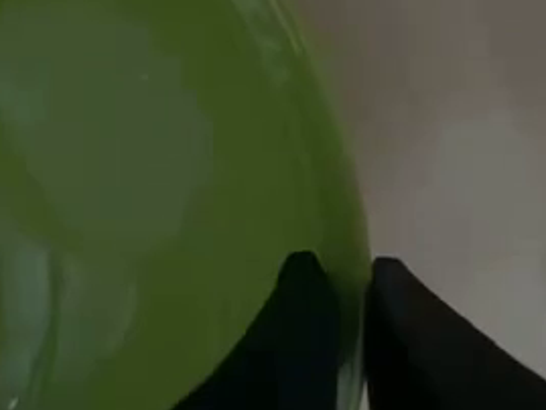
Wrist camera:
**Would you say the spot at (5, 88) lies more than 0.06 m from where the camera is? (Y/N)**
Y

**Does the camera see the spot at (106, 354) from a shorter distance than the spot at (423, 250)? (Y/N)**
Y

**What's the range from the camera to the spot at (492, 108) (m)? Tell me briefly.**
About 0.162 m.

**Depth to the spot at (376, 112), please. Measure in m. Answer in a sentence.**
That's 0.169 m.

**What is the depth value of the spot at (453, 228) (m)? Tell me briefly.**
0.177 m or so.

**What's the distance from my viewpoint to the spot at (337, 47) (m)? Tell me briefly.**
Close to 0.164 m.

